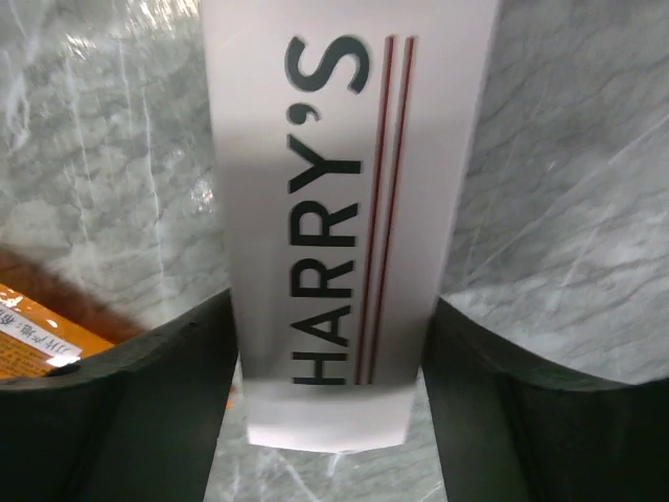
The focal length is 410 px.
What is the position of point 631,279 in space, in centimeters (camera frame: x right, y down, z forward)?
(11.1, 1.2, 15.6)

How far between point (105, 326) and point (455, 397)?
0.13m

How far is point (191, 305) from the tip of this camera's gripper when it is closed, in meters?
0.05

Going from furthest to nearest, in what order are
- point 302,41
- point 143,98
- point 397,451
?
point 397,451 → point 143,98 → point 302,41

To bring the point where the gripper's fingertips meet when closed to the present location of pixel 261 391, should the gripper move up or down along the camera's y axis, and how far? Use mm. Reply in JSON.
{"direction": "down", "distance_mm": 26}

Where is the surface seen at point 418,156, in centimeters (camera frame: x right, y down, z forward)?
(1.7, -2.0, 9.1)

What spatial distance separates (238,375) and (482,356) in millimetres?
118

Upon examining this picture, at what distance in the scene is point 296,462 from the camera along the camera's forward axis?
21.0 cm

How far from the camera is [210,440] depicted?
11.5 centimetres

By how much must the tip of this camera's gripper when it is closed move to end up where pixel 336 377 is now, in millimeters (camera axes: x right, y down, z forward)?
(3, 20, -24)

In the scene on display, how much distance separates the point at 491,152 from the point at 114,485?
0.12m

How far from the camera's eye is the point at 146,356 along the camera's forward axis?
86 mm

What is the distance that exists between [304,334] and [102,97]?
0.285 feet

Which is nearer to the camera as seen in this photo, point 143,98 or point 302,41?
point 302,41

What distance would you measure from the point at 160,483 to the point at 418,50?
4.07 inches

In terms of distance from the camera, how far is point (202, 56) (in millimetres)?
109

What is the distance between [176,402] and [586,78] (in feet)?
0.45

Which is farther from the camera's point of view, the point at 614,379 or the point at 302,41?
the point at 614,379

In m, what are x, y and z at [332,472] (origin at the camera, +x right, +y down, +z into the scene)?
(-0.005, 0.118, 0.216)

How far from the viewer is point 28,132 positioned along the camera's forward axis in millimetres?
117

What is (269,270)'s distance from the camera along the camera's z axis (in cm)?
10.6

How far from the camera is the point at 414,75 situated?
8.2cm

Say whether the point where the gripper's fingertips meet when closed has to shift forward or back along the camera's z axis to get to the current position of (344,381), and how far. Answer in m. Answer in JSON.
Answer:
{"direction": "back", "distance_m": 0.023}

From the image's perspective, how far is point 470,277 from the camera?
5.97 inches

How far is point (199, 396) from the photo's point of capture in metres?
0.11

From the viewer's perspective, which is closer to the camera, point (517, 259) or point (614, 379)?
point (517, 259)

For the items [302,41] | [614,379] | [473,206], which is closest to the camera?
[302,41]
